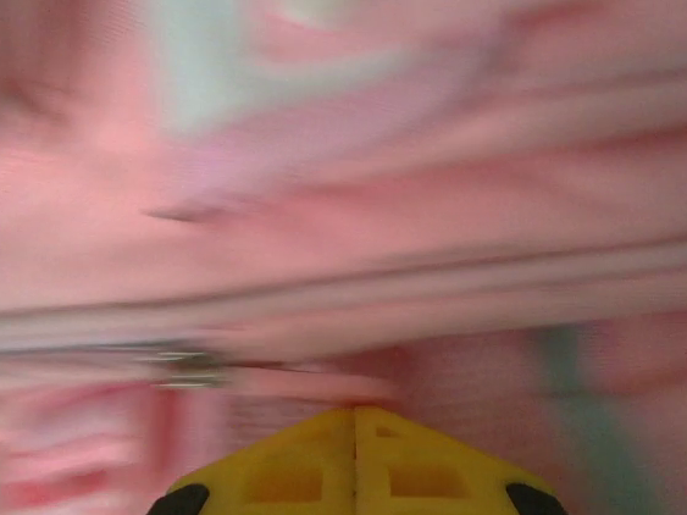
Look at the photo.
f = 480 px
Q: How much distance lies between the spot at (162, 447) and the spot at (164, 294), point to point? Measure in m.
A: Around 0.032 metres.
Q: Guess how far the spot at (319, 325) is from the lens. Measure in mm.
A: 94 millimetres or so.
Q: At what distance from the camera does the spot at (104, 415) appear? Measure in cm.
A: About 10.3 centimetres.
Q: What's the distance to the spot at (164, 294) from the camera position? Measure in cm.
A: It's roughly 9.8 centimetres from the lens.
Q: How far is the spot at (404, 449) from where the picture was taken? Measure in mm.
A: It's about 73 millimetres away.
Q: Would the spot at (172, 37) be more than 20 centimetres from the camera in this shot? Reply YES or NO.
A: NO
